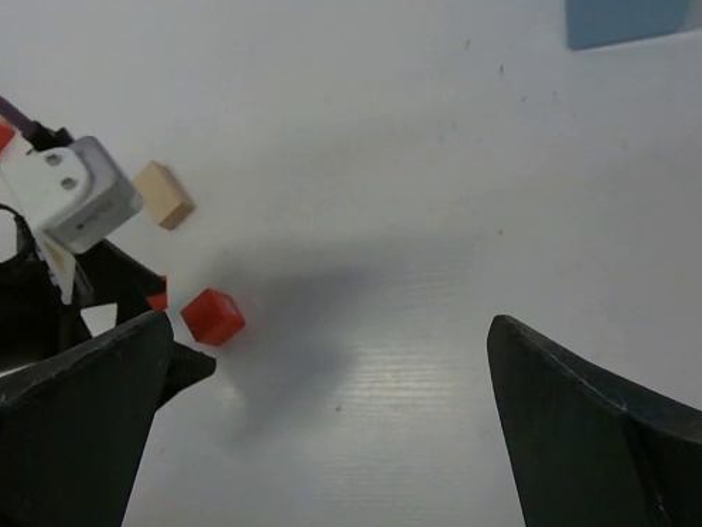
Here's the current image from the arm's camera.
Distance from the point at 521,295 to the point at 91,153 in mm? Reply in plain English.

Straight-line distance, the point at 91,153 to the point at 521,295: 257 mm.

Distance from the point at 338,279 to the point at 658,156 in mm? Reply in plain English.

Straight-line distance, the point at 658,156 to the point at 338,279: 223 mm.

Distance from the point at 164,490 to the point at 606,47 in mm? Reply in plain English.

Straight-line distance, the point at 606,47 to the point at 164,490: 443 mm.

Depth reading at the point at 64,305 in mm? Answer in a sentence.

From where the picture was taken, the point at 64,305 is about 274 mm away.

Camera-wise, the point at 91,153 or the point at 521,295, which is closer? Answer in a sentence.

Depth-wise, of the point at 91,153 and the point at 521,295, the nearer is the point at 91,153.

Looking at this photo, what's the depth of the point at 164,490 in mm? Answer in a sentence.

The image puts the point at 164,490 at a depth of 407 mm.

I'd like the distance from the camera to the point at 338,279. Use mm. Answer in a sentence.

The z-distance from the camera to the point at 338,279 is 400 mm.

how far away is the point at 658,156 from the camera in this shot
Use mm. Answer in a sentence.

The range from the camera to the point at 658,156 is 344 mm.

